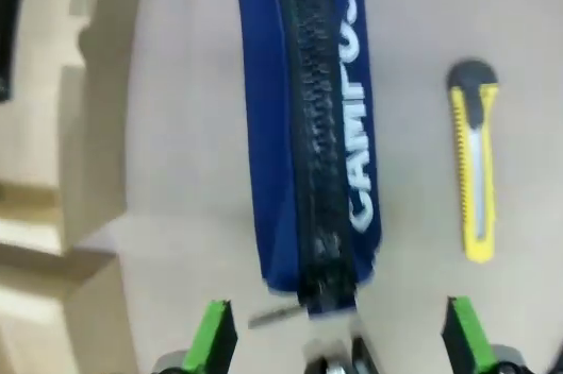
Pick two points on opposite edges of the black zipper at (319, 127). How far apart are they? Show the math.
True span ~ 2.5 cm
Edges: (291, 129), (343, 126)
Apparent span = sqrt((343 - 291)**2 + (129 - 126)**2) = 52 px
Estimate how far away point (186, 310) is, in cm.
28.9
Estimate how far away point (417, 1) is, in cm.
23.4
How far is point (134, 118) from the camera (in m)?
0.25
